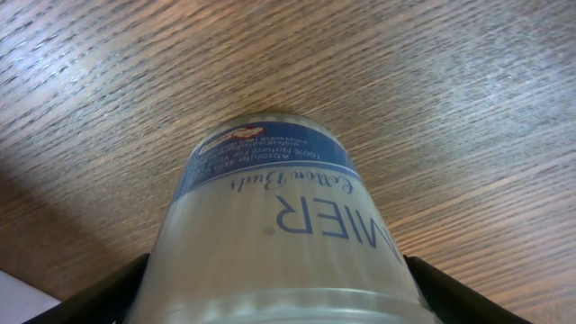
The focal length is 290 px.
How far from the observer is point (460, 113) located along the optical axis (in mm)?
119

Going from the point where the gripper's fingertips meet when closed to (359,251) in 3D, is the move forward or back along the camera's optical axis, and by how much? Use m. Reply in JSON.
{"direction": "back", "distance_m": 0.029}

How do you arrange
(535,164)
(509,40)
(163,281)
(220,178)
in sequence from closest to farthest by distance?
(163,281), (220,178), (509,40), (535,164)

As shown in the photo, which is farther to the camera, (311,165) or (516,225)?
(516,225)

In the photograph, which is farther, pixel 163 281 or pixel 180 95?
pixel 180 95

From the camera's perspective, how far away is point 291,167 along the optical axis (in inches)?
3.29

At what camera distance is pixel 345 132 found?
0.119m

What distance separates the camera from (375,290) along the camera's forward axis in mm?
58

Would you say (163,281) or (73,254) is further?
(73,254)

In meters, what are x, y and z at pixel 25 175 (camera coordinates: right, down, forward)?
(-0.106, 0.006, 0.118)

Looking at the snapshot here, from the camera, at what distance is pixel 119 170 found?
120mm

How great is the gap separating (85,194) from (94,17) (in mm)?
74

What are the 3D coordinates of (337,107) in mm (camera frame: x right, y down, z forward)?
(20, -21, 113)

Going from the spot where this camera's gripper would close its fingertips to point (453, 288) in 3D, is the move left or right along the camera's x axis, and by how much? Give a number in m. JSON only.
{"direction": "right", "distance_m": 0.040}

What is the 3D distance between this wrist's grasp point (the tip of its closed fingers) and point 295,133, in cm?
4.5

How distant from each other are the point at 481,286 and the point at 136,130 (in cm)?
22.3

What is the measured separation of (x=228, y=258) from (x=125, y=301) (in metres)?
0.034

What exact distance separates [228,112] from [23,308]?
0.530 feet

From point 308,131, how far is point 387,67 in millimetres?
38

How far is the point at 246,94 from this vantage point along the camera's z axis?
0.107 m

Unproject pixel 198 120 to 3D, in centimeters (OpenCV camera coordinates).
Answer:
(-3.3, -1.6, 11.1)

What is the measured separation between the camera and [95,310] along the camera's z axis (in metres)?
0.062

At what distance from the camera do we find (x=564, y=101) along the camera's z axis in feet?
0.392

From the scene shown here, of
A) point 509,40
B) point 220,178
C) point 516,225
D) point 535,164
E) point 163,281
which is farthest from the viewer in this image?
point 516,225

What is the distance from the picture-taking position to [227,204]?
0.074 meters

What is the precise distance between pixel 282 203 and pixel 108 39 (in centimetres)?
7.9

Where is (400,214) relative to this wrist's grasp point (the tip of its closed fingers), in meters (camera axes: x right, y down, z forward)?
(0.058, -0.008, 0.052)
